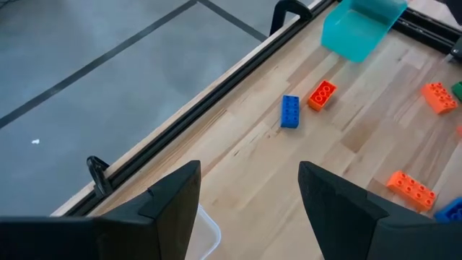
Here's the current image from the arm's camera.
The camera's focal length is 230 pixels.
[request] Determine the axial distance between the fingertips and the red-orange block located at column 405, row 186.
[reply] 0.237 m
[request] Compared with the jaws, is the blue brick located at column 291, row 101 on the left or the right?
[reply] Right
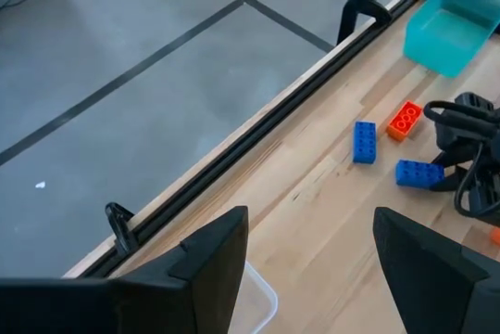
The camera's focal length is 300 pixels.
[request] Determine the axial distance between the fingertips and the blue brick located at column 418, row 174.
[reply] 0.302 m
[request] Compared with the jaws, is the blue brick located at column 418, row 174 on the left or the right?
[reply] Right
